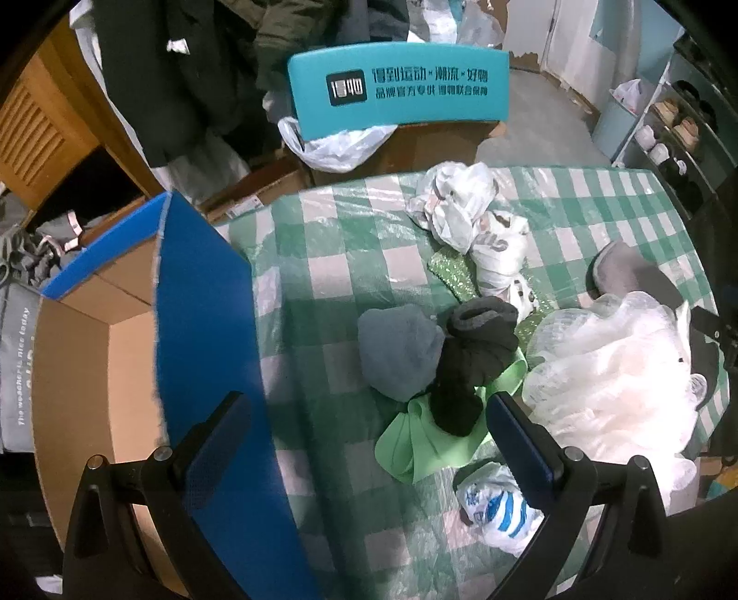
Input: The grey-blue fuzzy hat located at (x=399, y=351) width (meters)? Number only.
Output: 0.049
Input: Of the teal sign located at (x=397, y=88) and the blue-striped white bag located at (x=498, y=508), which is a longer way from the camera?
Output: teal sign
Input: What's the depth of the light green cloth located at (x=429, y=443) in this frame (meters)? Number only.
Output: 0.168
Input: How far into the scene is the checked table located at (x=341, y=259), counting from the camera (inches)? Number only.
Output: 8.6
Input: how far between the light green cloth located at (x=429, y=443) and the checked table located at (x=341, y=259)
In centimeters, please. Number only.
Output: 15.0
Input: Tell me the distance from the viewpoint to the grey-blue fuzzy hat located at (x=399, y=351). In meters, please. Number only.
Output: 0.161
